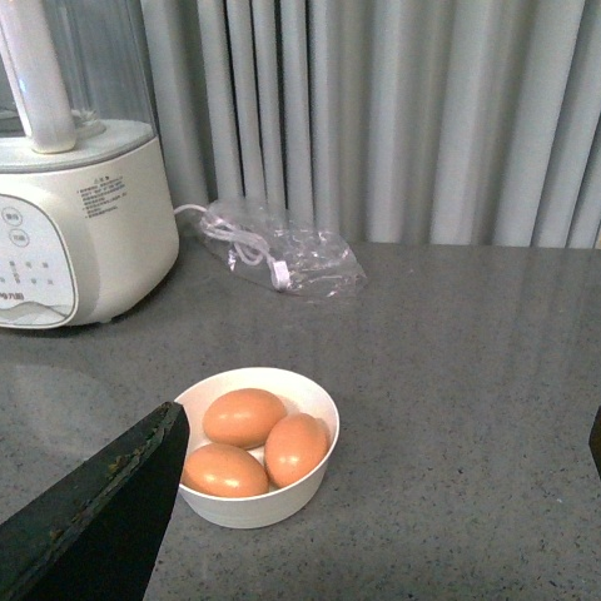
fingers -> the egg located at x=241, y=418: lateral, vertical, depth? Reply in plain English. Roughly 77 mm to the left, 169 mm down and 183 mm forward.
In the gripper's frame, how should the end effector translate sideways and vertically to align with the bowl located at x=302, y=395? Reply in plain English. The in-plane displacement from the gripper axis to the bowl located at x=302, y=395 amounts to 36 mm to the left and 171 mm down.
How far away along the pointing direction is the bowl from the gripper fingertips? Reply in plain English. Estimated 210 mm.
